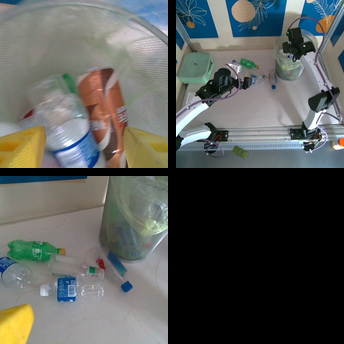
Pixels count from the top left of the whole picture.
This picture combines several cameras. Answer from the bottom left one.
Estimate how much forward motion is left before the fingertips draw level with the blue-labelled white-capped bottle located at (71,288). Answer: 8 inches.
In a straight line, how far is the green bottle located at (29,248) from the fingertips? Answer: That's about 14 inches.
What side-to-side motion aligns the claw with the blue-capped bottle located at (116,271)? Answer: For the blue-capped bottle located at (116,271): 2 inches to the right.
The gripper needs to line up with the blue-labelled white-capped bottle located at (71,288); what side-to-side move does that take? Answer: For the blue-labelled white-capped bottle located at (71,288): 3 inches to the left.
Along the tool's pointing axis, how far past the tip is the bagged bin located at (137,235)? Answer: Looks like 12 inches.
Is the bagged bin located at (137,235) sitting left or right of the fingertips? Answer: Right, I think.
